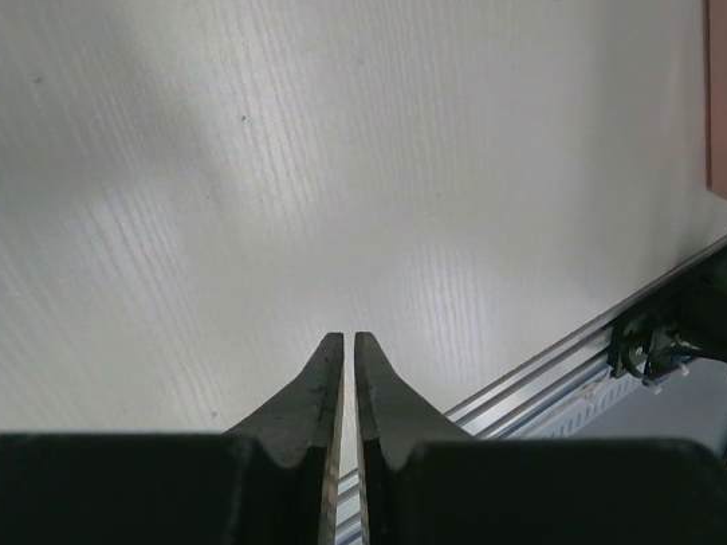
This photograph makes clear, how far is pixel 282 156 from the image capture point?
0.694ft

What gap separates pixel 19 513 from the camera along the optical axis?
3.0 cm

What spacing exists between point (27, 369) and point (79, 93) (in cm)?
10.6

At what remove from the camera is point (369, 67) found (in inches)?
8.48

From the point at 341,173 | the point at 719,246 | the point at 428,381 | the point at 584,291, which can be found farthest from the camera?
the point at 719,246

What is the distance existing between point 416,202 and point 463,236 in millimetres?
44

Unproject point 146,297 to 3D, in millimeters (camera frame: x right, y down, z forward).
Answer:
(-88, 10, 206)

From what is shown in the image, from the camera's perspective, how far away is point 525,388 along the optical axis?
0.402 meters

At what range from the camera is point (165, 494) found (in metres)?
0.030

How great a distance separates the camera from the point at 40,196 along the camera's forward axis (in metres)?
0.170

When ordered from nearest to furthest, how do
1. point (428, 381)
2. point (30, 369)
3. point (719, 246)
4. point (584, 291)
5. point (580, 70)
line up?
point (30, 369), point (580, 70), point (428, 381), point (584, 291), point (719, 246)

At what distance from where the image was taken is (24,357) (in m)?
0.190

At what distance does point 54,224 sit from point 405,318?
7.14 inches

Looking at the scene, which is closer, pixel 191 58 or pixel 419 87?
pixel 191 58

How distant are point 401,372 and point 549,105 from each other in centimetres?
17.2

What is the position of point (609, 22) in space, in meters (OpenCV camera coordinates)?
(0.132, -0.134, 0.280)

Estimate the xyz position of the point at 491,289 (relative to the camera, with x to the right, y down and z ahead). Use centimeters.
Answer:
(8.0, 1.1, 32.6)

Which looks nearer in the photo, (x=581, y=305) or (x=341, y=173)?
(x=341, y=173)

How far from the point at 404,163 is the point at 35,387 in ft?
0.601

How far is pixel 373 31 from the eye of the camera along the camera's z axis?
0.209 meters

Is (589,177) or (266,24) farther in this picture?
(589,177)

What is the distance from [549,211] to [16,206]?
0.910 ft

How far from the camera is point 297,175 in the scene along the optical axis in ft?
0.718
